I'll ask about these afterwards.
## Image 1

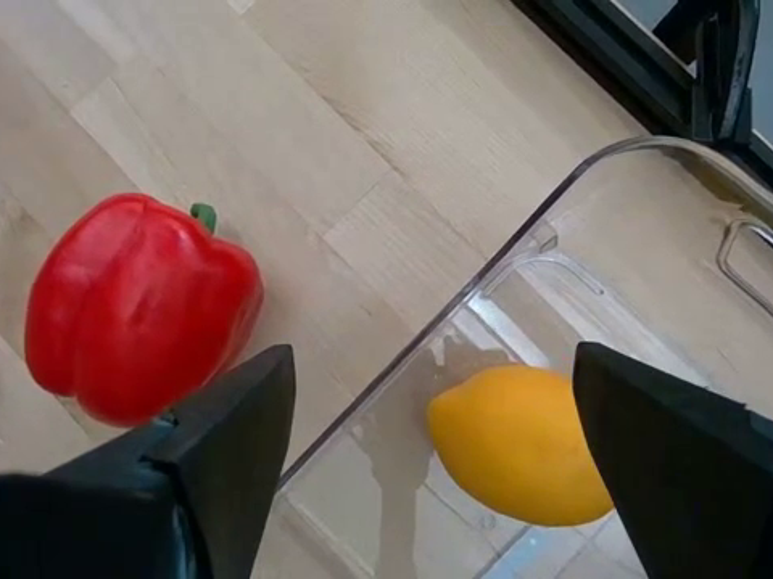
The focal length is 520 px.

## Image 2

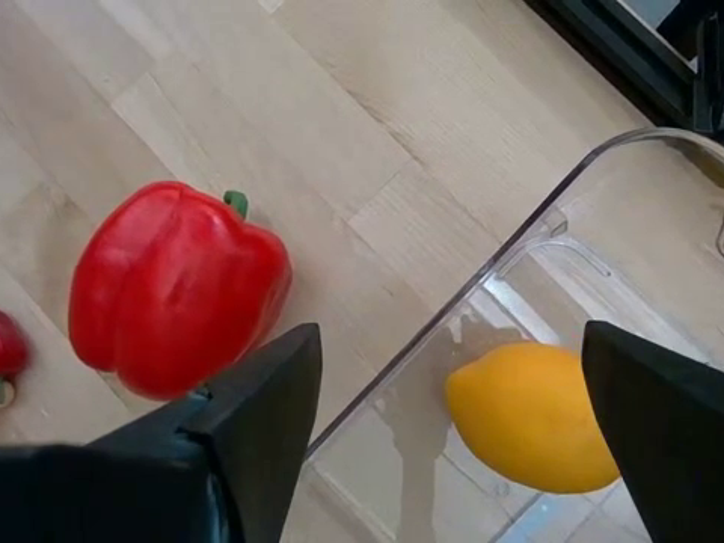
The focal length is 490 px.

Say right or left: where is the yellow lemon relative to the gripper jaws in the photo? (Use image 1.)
Right.
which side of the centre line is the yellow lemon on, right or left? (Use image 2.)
Right.
